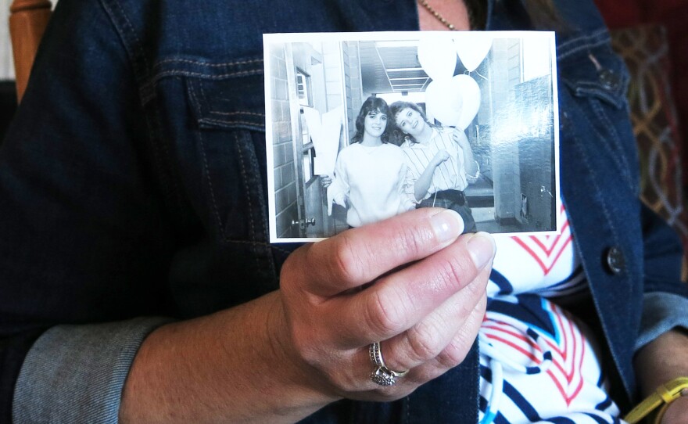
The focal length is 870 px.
* **true width of the silver ring at pixel (381, 368):** 1.9 centimetres
* **the silver ring at pixel (381, 368) depth estimate:** 36.6 centimetres
* **length (the black and white photograph at pixel (411, 130)):** 12.5 centimetres
